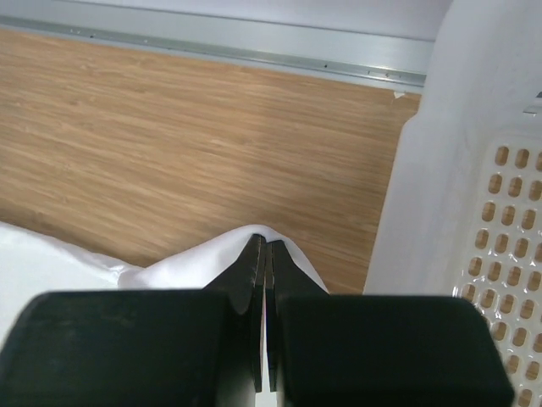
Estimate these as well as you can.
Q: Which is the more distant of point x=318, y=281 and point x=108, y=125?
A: point x=108, y=125
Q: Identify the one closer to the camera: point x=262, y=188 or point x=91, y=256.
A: point x=262, y=188
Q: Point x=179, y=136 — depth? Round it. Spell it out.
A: twenty-five centimetres
